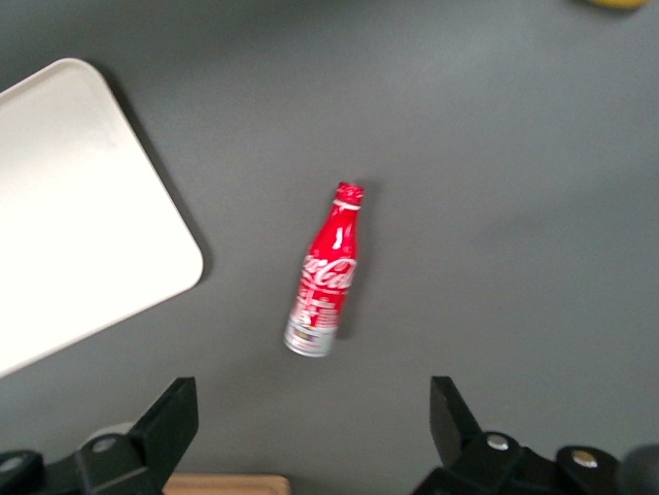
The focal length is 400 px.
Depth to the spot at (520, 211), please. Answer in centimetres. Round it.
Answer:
approximately 42cm
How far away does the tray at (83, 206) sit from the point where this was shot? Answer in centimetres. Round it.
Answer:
approximately 43cm
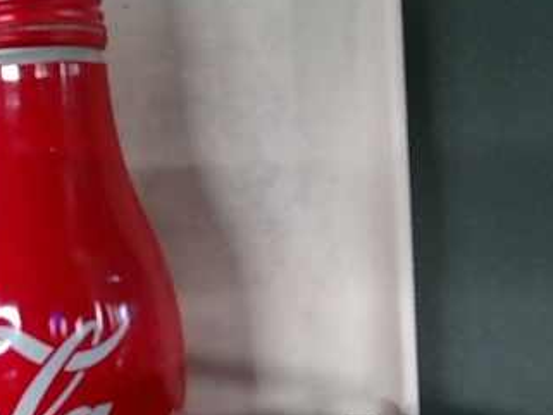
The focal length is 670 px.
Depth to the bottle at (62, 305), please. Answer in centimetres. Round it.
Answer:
approximately 12cm
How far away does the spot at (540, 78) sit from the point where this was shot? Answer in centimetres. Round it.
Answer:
approximately 16cm
